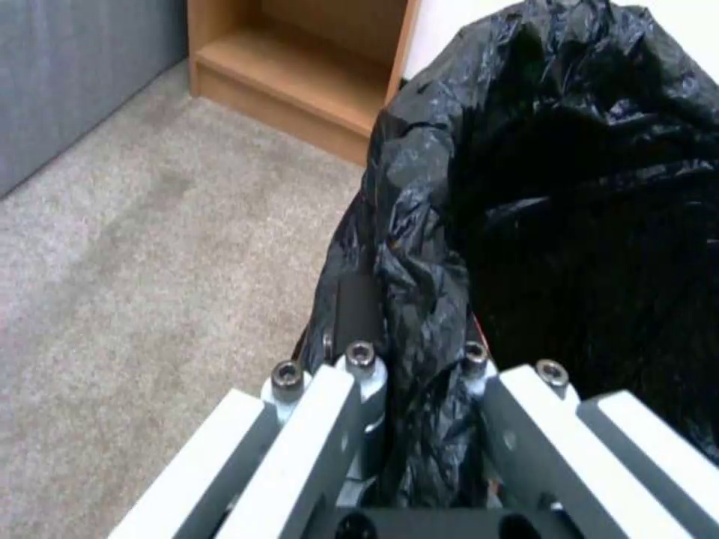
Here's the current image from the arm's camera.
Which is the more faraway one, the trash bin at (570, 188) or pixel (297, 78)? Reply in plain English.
Pixel (297, 78).

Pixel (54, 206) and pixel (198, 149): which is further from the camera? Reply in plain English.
It would be pixel (198, 149).

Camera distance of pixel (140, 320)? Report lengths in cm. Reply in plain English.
42.8cm or so.

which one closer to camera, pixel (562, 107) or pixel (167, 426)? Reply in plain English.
Pixel (562, 107).

